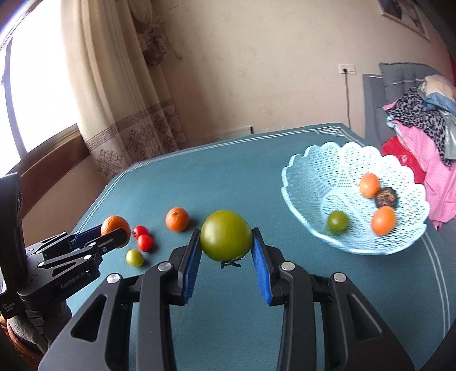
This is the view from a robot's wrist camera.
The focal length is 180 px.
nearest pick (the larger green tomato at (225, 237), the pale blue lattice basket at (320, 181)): the larger green tomato
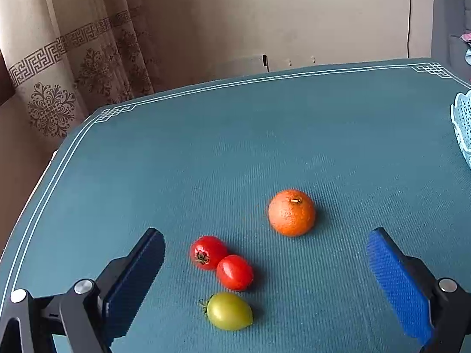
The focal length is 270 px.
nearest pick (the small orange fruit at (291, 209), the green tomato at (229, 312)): the green tomato
